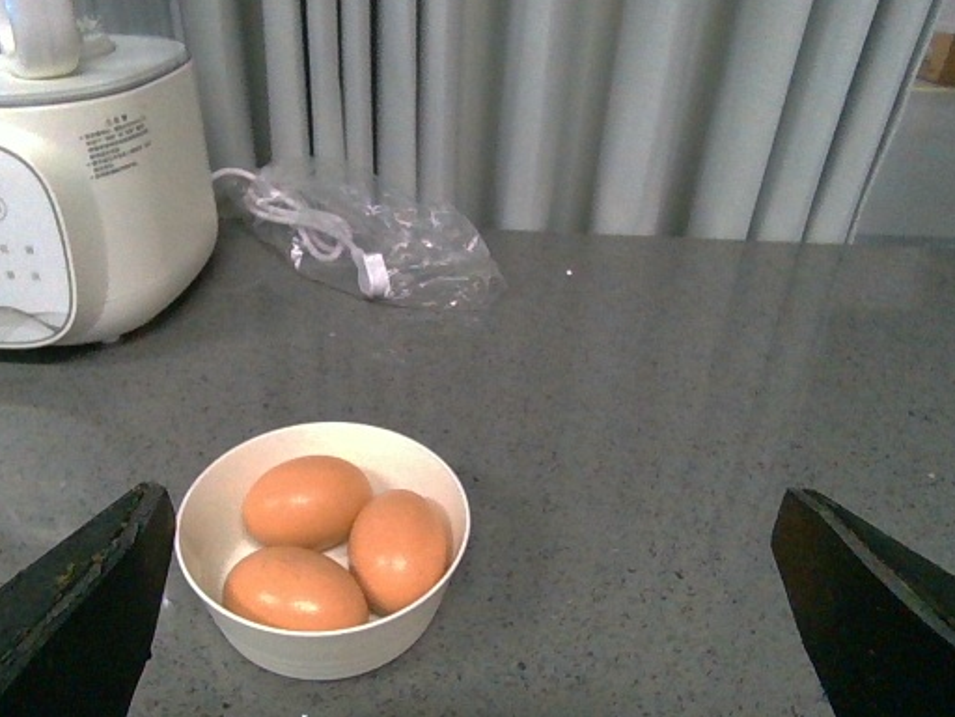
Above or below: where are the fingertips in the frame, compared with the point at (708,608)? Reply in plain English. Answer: The fingertips appear above the point at (708,608) in the frame.
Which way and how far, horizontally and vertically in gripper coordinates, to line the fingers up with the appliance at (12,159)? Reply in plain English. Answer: In the gripper's own frame, pointing the fingers straight at the appliance at (12,159) calls for a shift of 0.219 m left and 0.045 m down.
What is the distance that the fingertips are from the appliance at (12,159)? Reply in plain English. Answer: Straight-line range from the fingertips to the appliance at (12,159): 0.388 m.
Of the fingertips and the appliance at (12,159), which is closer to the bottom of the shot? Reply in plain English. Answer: The fingertips are closer to the bottom edge than the appliance at (12,159).
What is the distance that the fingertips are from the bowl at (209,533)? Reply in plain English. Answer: Straight-line range from the fingertips to the bowl at (209,533): 0.243 m.
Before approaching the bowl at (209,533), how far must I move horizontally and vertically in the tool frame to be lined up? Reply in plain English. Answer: To center the bowl at (209,533) on the tool axis, the gripper moves 0.090 m left and 0.161 m down.
